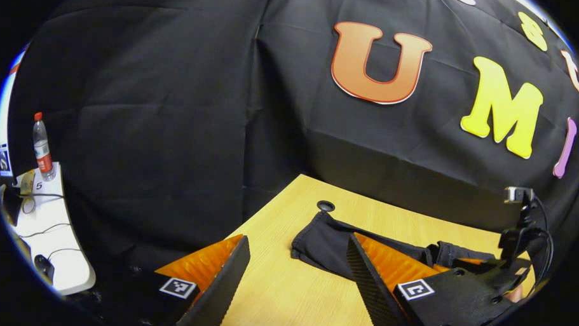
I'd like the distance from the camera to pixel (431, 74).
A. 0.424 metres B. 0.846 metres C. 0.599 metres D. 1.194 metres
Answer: A. 0.424 metres
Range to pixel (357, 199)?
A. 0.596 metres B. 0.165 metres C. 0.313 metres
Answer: A. 0.596 metres
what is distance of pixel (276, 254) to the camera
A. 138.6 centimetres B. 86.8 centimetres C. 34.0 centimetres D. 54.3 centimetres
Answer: C. 34.0 centimetres
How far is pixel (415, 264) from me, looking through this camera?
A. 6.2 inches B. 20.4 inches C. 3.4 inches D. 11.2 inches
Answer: C. 3.4 inches
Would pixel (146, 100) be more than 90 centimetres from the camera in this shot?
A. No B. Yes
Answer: A. No
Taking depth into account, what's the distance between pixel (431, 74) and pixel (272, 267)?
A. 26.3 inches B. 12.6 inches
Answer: A. 26.3 inches
